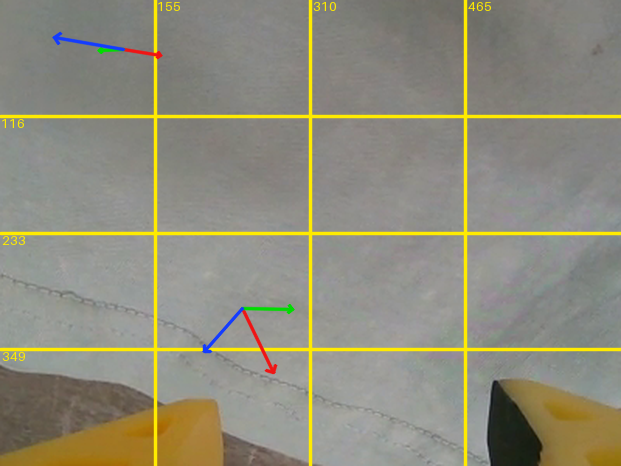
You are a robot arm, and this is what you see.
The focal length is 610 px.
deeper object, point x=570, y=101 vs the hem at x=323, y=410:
hem at x=323, y=410
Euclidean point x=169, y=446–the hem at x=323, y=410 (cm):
9.1
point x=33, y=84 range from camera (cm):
12.9
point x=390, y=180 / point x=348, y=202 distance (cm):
1.1
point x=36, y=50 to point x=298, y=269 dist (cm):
7.4
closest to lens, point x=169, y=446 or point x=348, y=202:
point x=169, y=446
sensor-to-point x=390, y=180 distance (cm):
13.7
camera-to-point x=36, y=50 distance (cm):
12.6
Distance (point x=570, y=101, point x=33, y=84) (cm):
11.5
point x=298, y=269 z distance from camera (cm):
14.6
